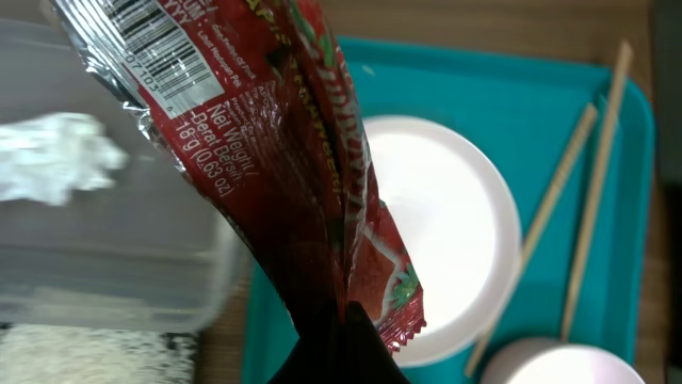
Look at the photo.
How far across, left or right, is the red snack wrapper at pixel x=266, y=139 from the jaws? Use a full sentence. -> The side offset from the fingertips to the red snack wrapper at pixel x=266, y=139 works out to 0.018 m left.
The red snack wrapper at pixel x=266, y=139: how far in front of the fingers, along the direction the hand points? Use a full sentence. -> The along-axis distance from the fingertips to the red snack wrapper at pixel x=266, y=139 works out to 0.012 m.
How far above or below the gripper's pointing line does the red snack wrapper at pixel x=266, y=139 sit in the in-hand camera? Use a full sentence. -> In the gripper's frame, the red snack wrapper at pixel x=266, y=139 sits relative to its pointing line, up or down, at 0.046 m up.
